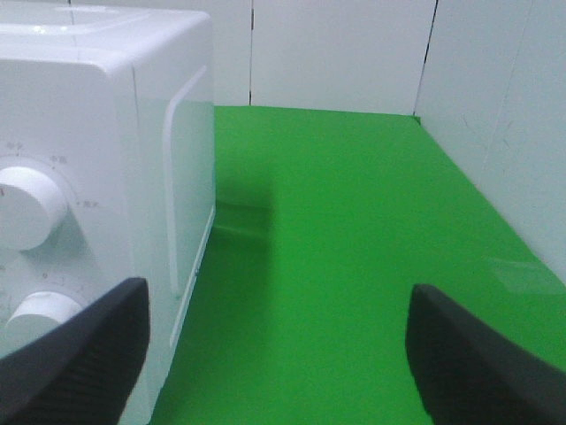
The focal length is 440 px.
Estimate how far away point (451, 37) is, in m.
0.800
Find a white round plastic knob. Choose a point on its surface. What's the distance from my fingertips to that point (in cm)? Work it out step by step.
Where the fingertips would meet: at (284, 311), depth ≈ 12.0 cm
White round plastic knob: at (32, 201), depth ≈ 19.9 cm
Ahead = object depth − fingertip depth = 19.9 − 12.0 = 7.9 cm
Right of the fingertips ≈ -11.2 cm
Down from the fingertips ≈ -2.9 cm
Total distance = √(ahead² + right² + down²) = √(7.9² + (-11.2)² + (-2.9)²) = 14.0 cm
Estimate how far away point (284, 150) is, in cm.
79.0
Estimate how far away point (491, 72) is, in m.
0.655
